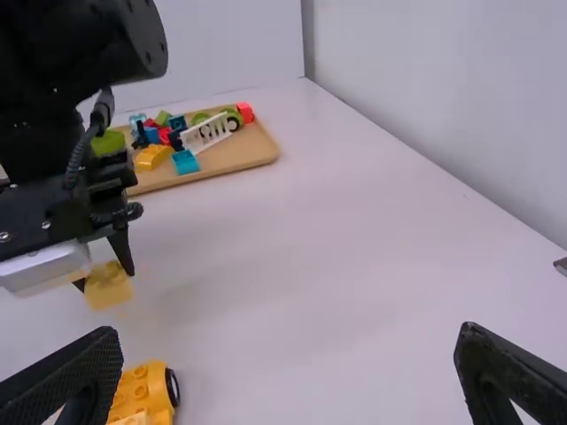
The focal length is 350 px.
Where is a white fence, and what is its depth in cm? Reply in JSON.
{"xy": [205, 133], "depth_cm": 59.0}
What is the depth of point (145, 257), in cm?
39.4
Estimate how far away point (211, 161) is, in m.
0.56
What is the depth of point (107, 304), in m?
0.29
